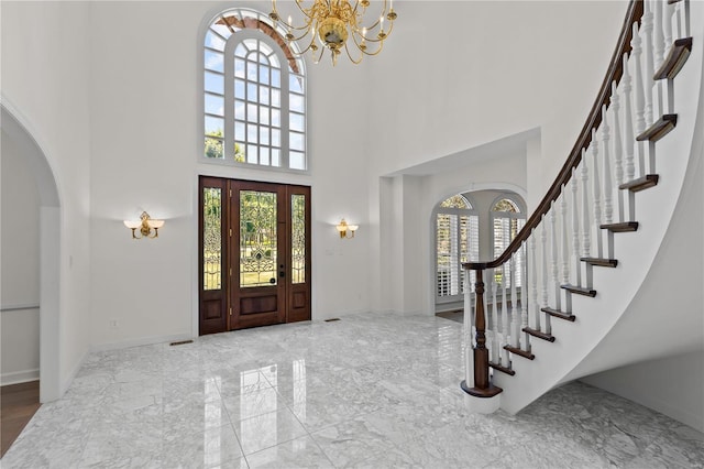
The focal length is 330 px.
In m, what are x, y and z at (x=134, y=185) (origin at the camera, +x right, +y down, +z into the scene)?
(-3.11, -0.70, 4.71)

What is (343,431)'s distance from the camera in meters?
2.51

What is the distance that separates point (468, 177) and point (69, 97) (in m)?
5.53

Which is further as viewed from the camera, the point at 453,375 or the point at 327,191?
the point at 327,191

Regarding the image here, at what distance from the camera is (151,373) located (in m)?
3.68

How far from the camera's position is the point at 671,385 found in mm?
2680

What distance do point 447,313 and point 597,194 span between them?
5.21 meters

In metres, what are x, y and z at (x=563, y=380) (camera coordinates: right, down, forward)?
(1.49, 1.03, 2.32)

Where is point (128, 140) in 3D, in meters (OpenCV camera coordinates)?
(-3.19, -1.34, 4.69)

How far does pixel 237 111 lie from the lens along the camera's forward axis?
5.62 meters

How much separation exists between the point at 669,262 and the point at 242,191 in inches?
208

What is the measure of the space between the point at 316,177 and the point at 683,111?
5268mm

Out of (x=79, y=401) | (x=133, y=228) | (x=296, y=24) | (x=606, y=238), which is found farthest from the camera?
(x=296, y=24)

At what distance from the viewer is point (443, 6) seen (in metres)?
5.03

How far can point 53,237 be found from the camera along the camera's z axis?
309cm

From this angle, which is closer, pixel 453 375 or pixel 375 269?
pixel 453 375

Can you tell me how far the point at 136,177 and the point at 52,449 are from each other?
348 cm

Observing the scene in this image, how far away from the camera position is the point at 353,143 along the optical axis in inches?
263

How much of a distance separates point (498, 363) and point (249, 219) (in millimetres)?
4313

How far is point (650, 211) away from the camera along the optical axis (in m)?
1.61

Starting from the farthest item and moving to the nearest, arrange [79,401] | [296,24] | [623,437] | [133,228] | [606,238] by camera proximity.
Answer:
[296,24], [133,228], [79,401], [623,437], [606,238]

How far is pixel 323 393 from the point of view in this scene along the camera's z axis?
3135 mm

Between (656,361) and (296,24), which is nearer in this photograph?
(656,361)
